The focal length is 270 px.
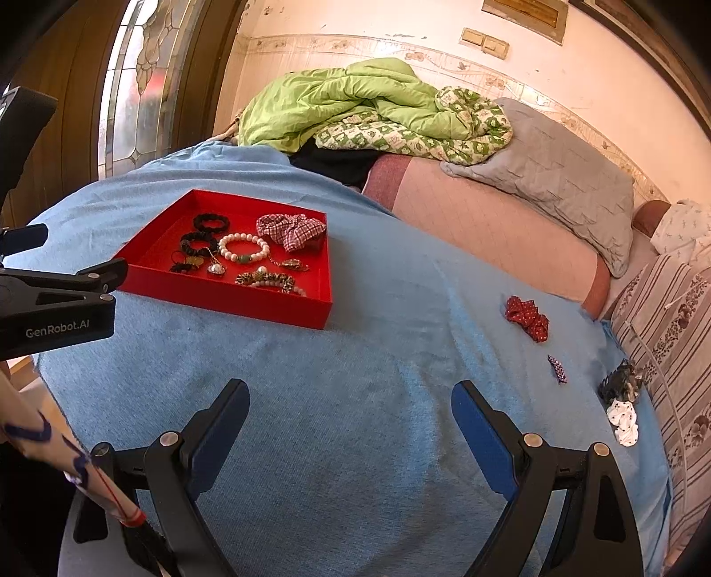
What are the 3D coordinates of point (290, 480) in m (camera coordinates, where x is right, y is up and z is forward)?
(-0.038, -0.111, 0.145)

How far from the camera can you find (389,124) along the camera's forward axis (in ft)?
2.093

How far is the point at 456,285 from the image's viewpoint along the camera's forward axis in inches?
17.28

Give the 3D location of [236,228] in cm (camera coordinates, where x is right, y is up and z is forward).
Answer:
(-17.1, 11.7, 37.3)

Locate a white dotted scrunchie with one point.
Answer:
(624, 419)

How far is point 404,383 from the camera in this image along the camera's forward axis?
0.792 ft

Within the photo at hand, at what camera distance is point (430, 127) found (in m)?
0.582

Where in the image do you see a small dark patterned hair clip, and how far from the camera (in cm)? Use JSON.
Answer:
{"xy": [558, 369], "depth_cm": 32.4}

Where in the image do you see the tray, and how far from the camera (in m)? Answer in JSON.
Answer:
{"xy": [230, 301], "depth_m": 0.237}

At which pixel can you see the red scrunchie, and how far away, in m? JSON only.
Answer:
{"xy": [525, 318], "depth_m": 0.377}

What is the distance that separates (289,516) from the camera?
125mm

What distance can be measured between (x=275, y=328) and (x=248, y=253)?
13.5cm

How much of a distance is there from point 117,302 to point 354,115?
30.87 inches

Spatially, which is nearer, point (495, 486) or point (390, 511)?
point (495, 486)

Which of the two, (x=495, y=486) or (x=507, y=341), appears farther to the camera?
(x=507, y=341)

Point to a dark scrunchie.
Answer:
(620, 382)

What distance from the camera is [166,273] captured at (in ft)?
0.685

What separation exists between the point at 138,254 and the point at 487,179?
0.750 meters

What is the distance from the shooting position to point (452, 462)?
17.4 cm

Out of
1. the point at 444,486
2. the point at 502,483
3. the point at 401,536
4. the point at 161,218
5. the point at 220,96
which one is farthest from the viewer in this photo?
the point at 220,96

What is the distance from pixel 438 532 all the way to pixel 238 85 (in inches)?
61.62

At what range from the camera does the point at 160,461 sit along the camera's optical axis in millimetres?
53
